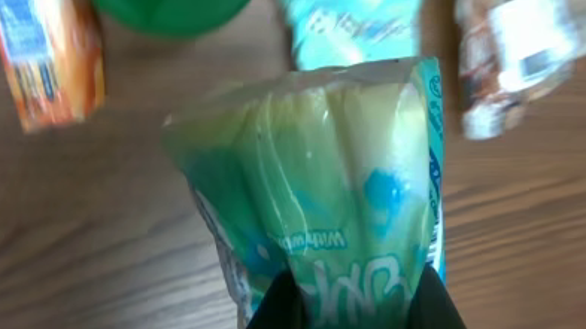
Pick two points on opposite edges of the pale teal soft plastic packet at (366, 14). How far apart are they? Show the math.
Actual size ≈ 6.9 cm
Edge pixels: (288, 19), (418, 12)
Size in the image = √((418 - 288)² + (19 - 12)²) = 130 px
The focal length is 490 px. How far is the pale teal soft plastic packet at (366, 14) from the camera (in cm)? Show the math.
Distance = focal length × actual size / size in the image = 490 × 6.9 / 130 = 26.0 cm
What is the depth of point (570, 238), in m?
0.34
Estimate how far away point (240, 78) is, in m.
0.26
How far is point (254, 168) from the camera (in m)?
0.08
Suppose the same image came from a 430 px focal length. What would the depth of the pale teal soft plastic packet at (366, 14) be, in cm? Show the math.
Distance = focal length × actual size / size in the image = 430 × 6.9 / 130 = 22.8 cm
